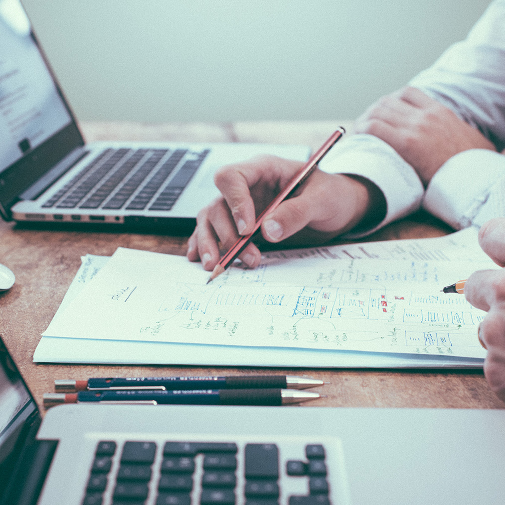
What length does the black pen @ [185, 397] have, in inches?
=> Probably 5.5 inches.
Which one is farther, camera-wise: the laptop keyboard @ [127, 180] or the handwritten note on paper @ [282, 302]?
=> The laptop keyboard is more distant.
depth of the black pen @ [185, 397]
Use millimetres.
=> Maybe 320 millimetres.
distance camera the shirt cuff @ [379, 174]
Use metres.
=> Maybe 0.528 metres.
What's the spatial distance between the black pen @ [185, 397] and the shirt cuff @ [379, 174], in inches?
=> About 11.5 inches apart.
